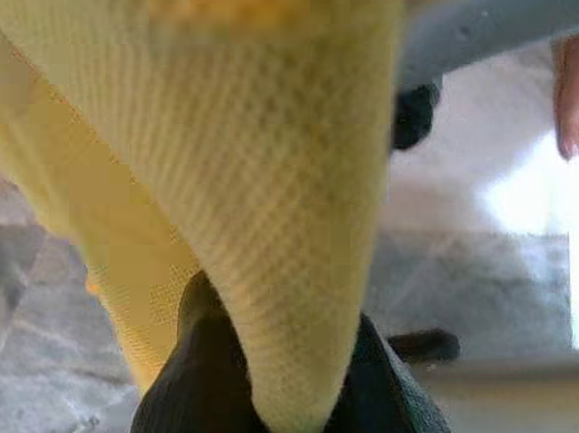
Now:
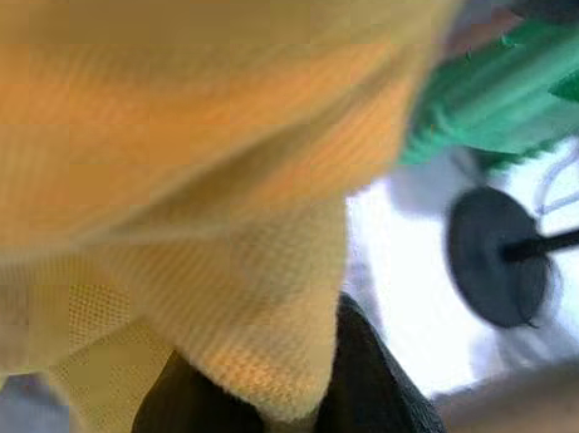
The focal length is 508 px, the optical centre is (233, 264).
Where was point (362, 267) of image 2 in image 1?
[560, 241]
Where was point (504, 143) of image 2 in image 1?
out of view
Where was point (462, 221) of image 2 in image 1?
out of view
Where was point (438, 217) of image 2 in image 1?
out of view
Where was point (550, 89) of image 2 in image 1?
out of view
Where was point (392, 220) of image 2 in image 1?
out of view
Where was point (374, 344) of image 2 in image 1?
on the gripper
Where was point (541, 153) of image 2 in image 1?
out of view
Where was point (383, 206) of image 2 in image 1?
out of view
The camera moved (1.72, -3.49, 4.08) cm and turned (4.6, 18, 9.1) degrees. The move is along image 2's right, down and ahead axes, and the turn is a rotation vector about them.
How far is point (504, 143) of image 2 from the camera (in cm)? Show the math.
Same point in image 1: out of view, so can't triangulate
Depth by eye ≈ 94.8 cm
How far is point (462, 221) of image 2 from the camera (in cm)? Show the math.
Same point in image 1: out of view, so can't triangulate
Depth by eye ≈ 101.9 cm
